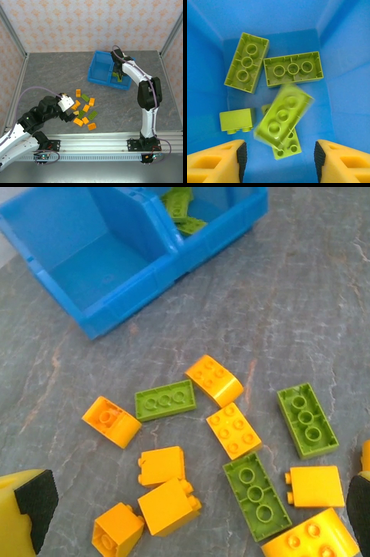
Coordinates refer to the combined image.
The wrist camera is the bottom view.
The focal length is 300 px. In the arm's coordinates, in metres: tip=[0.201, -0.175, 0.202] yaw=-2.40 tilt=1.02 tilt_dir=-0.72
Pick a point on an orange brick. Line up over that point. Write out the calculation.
Orange brick: at (234, 430)
Going straight down, the gripper lands at: (245, 533)
Gap right in the image ~ -0.002 m
Gap up in the image ~ 0.085 m
Image right, in the arm's axes = (cos(yaw), sin(yaw)) = (cos(-2.40), sin(-2.40)) = (-0.737, -0.675)
Image up, in the arm's axes = (-sin(yaw), cos(yaw)) = (0.675, -0.737)
Move = gap right * image right + gap up * image up = -0.002 * (-0.737, -0.675) + 0.085 * (0.675, -0.737) = (0.059, -0.061) m
Goal = tip + move = (0.201, -0.175) + (0.059, -0.061) = (0.260, -0.236) m
Length of the move = sqrt(0.059**2 + (-0.061)**2) = 0.085 m
Lined up before the move (within 0.02 m)? 0.085 >= 0.02, so no
